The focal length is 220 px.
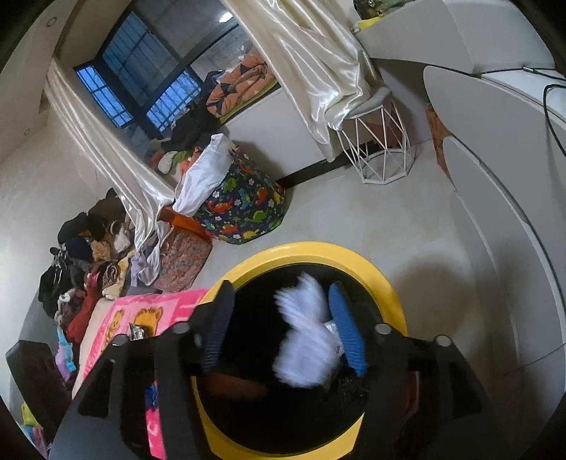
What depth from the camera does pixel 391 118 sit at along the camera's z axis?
783 millimetres

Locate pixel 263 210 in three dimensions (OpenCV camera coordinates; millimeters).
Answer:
(-104, -126, 1244)

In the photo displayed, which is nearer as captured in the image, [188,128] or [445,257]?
[445,257]

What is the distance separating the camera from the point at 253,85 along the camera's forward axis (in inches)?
40.92

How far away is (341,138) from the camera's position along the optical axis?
3.270 feet

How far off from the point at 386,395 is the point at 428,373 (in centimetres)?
2.9

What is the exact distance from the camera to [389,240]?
31.25 inches

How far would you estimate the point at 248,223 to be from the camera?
1241 millimetres

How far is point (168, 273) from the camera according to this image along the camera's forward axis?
4.371 feet

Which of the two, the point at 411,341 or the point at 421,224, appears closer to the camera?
the point at 411,341

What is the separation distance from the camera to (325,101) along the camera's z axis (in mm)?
945

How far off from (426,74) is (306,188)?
112.1cm

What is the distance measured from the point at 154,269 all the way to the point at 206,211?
581 millimetres

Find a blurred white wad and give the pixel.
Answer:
[308,336]

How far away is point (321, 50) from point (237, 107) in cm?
64.6

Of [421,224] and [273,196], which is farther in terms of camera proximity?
[273,196]

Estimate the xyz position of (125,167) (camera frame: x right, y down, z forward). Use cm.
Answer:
(-131.7, -54.5, 142.2)

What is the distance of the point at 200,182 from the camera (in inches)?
41.17
